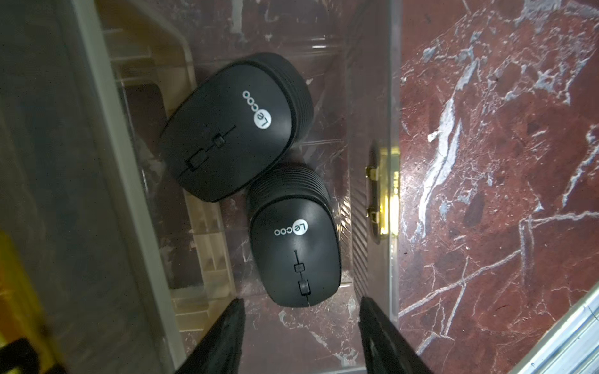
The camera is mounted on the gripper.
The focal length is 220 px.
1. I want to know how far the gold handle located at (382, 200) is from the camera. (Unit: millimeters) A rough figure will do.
106
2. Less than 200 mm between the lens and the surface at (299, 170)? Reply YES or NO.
YES.
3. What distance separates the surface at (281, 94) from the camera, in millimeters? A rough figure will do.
117
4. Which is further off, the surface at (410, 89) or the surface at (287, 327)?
surface at (287, 327)
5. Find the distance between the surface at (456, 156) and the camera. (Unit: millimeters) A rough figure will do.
165
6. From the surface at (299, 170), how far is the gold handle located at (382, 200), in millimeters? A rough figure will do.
58
